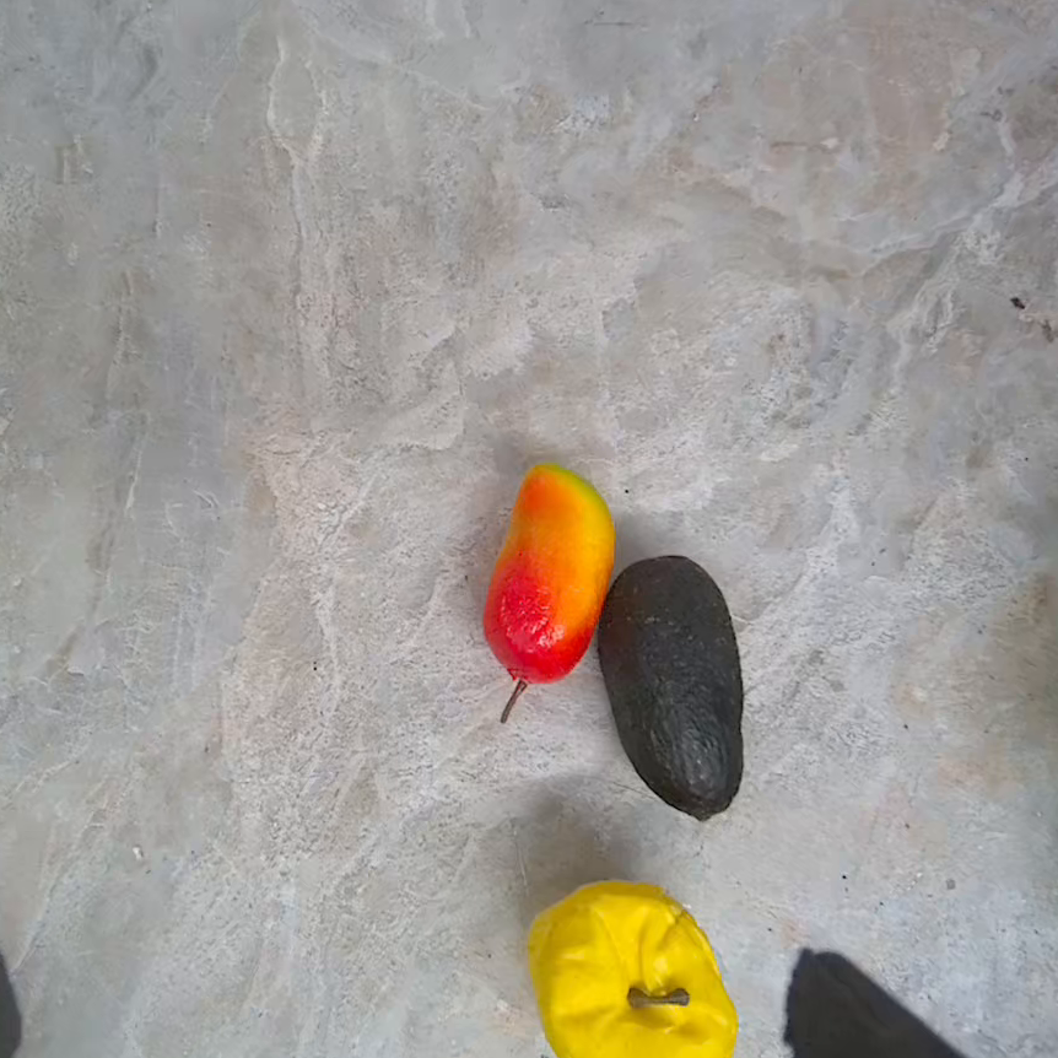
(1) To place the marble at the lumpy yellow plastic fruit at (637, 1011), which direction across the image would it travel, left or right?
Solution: left
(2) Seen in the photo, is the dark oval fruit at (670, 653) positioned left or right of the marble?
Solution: left
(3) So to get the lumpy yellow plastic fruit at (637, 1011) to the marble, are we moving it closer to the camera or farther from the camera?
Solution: farther
